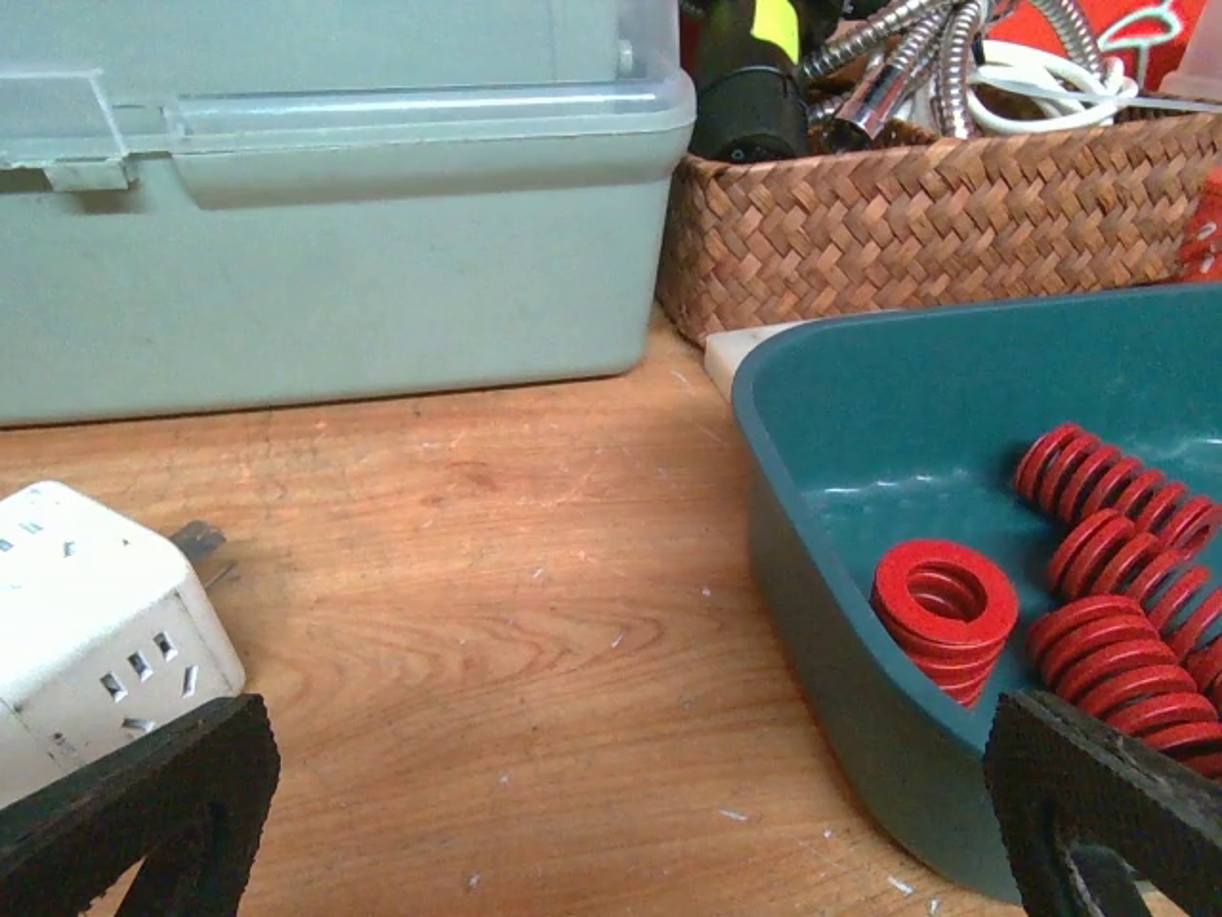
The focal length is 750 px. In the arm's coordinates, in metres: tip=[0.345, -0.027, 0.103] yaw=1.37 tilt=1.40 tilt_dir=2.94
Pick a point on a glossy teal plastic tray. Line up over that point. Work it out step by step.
Glossy teal plastic tray: pixel (888, 425)
Spot straight below the gripper: below the image
Offset right in the image ≈ 0.087 m
Offset up in the image ≈ 0.155 m
Image right, in the arm's axes = (cos(yaw), sin(yaw)) = (cos(1.37), sin(1.37)) = (0.199, 0.980)
Image up, in the arm's axes = (-sin(yaw), cos(yaw)) = (-0.980, 0.199)
Move = offset right · image right + offset up · image up = 0.087 · (0.199, 0.980) + 0.155 · (-0.980, 0.199) = (-0.135, 0.116) m
Target = tip + move = (0.345, -0.027) + (-0.135, 0.116) = (0.210, 0.089) m
Length of the move = √((-0.135)² + 0.116²) = 0.178 m
Lined up before the move (within 0.02 m)? 0.178 ≥ 0.02, so no
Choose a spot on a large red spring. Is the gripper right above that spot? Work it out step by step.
Large red spring: pixel (1075, 476)
Spot straight below the gripper: below the image
Offset right in the image ≈ 0.142 m
Offset up in the image ≈ 0.133 m
Image right, in the arm's axes = (cos(yaw), sin(yaw)) = (cos(1.37), sin(1.37)) = (0.199, 0.980)
Image up, in the arm's axes = (-sin(yaw), cos(yaw)) = (-0.980, 0.199)
Move = offset right · image right + offset up · image up = 0.142 · (0.199, 0.980) + 0.133 · (-0.980, 0.199) = (-0.102, 0.166) m
Target = tip + move = (0.345, -0.027) + (-0.102, 0.166) = (0.243, 0.139) m
Length of the move = √((-0.102)² + 0.166²) = 0.195 m
Lined up (within 0.02 m)? 0.195 ≥ 0.02, so no
